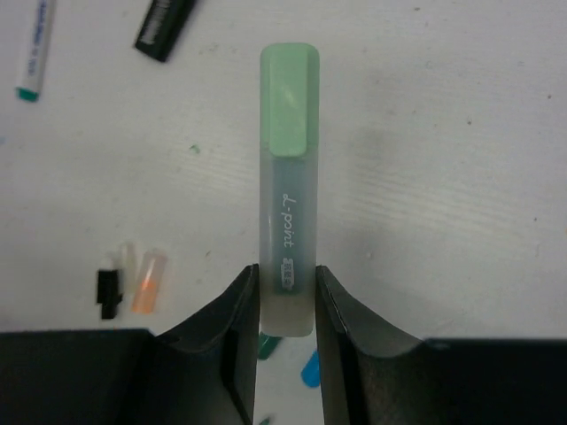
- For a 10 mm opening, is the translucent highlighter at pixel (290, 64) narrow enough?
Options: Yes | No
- No
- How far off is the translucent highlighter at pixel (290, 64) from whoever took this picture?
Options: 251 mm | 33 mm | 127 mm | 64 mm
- 127 mm
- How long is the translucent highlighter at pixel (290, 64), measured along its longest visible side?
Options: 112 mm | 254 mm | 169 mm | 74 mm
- 112 mm
